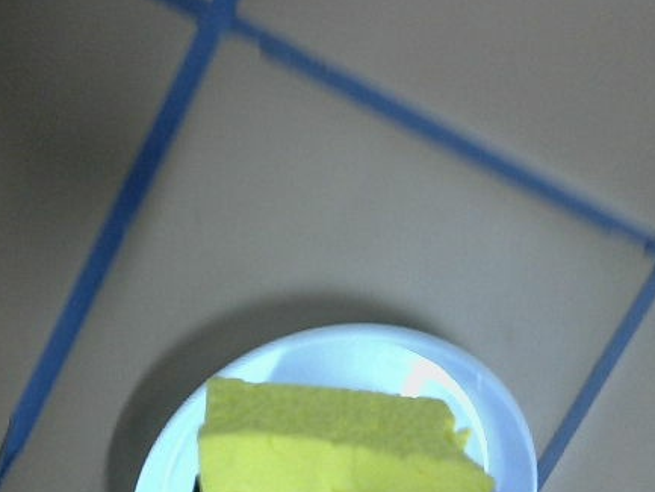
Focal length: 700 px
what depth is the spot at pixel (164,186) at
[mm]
283 millimeters
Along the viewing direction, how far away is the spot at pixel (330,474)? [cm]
13.7 centimeters
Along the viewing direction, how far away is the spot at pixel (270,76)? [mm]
284 millimeters
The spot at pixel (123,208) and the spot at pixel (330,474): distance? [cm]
17.6 centimeters
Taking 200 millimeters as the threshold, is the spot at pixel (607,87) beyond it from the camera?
yes
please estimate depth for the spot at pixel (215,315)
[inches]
11.8 inches
